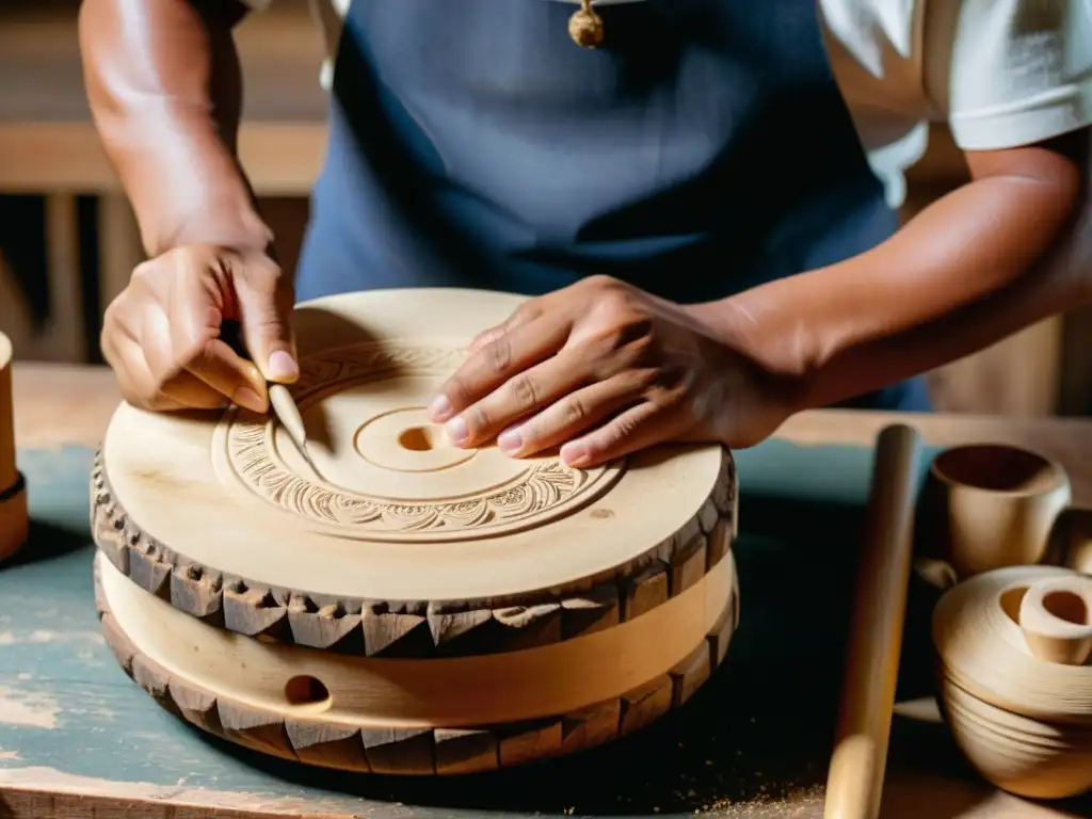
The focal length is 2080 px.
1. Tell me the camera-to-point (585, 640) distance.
~98.2cm
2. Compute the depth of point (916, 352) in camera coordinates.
~115.7cm
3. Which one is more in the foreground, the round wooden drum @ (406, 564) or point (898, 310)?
the round wooden drum @ (406, 564)
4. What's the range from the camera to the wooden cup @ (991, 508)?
~111.9cm
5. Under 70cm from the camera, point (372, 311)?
no
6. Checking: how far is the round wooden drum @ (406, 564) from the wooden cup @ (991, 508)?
~33.6cm
